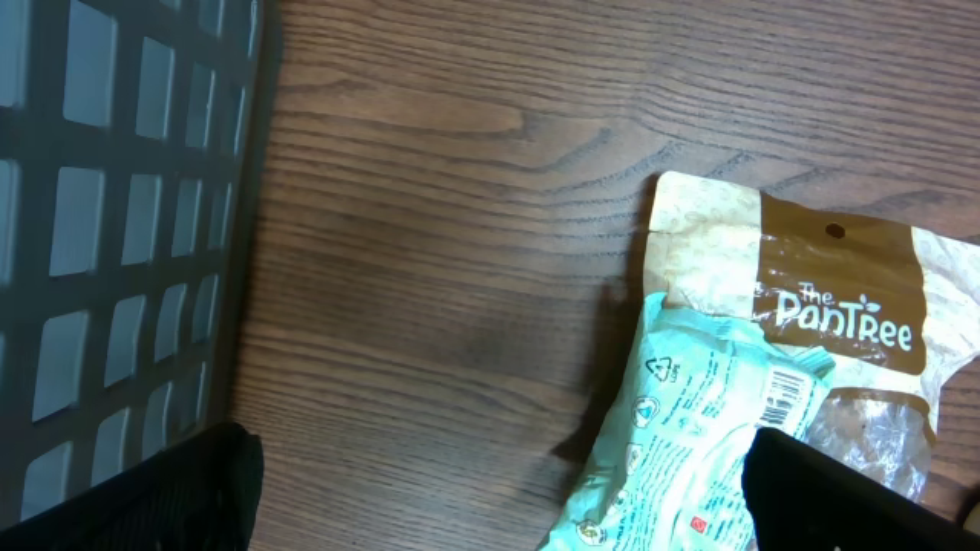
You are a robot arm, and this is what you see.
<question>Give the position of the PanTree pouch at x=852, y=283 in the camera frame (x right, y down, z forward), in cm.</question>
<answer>(14.3, 0.3, 19.5)</answer>
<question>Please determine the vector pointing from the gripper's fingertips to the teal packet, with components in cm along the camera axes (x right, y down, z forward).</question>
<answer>(8.2, 0.7, 8.5)</answer>
